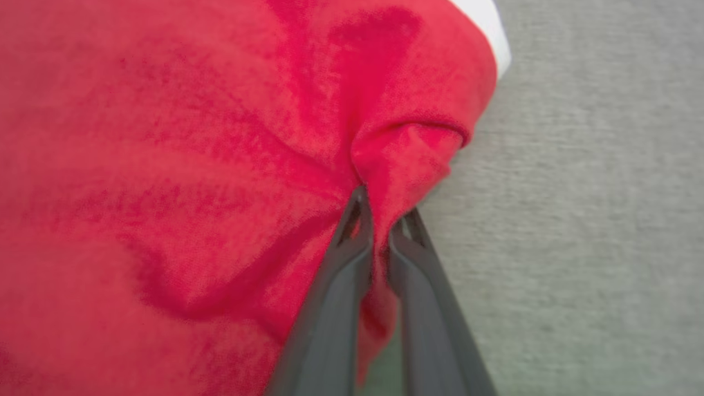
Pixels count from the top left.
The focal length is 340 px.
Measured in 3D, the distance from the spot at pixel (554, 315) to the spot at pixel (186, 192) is 0.114 metres.
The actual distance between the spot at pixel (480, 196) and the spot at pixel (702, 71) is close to 0.096 metres.
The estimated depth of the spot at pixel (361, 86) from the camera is 0.105 metres.
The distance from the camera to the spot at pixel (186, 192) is 0.109 metres.
